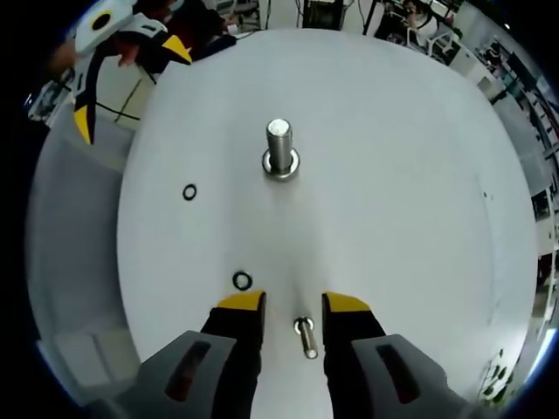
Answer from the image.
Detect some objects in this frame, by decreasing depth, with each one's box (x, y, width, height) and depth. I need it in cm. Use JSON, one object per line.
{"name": "silver metal bolt", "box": [262, 119, 38, 63], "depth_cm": 15.6}
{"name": "silver metal bolt", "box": [293, 317, 25, 42], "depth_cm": 13.9}

